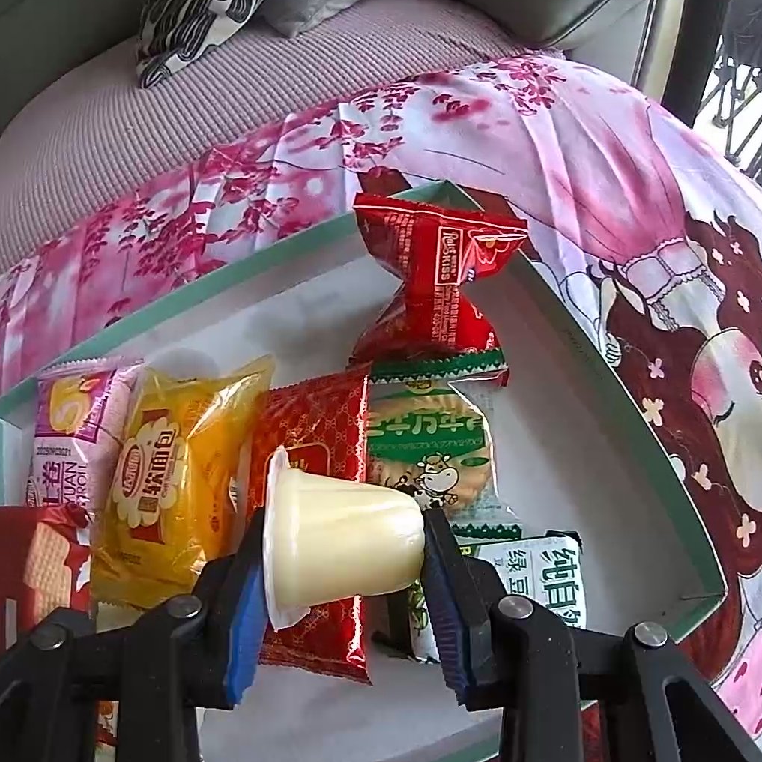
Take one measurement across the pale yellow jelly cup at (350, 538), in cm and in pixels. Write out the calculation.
True size ≈ 3.9 cm
Edge pixels: (264, 538), (423, 538)
Apparent size = 423 − 264 = 159 px
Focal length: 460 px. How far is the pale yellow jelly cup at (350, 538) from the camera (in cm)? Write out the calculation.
Distance from the camera = focal length × true size ÷ apparent size = 460 × 3.9 ÷ 159 = 11.3 cm
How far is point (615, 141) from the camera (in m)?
0.247
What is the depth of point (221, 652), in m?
0.071
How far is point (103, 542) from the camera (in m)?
0.165
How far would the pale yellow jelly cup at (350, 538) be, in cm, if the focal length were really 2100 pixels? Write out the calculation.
Distance from the camera = focal length × true size ÷ apparent size = 2100 × 3.9 ÷ 159 = 51.5 cm
